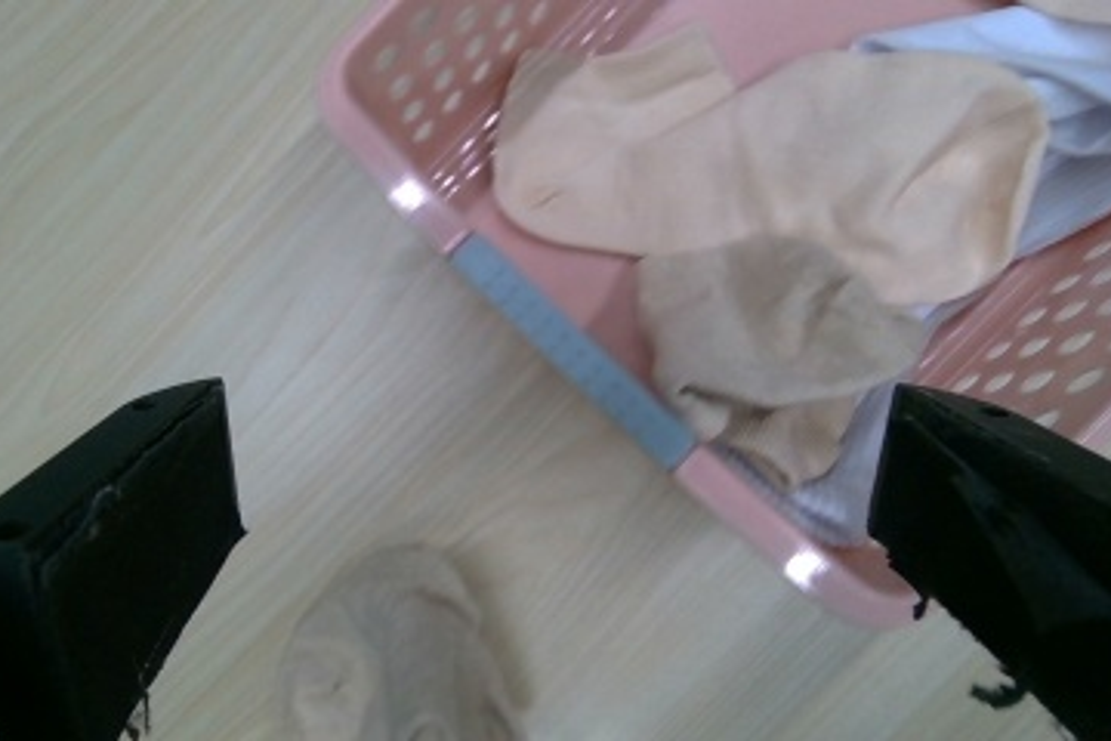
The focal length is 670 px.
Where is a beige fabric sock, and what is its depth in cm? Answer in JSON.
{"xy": [393, 677], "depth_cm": 22.4}
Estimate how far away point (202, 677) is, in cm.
26.3
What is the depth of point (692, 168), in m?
0.239
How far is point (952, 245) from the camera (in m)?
0.216
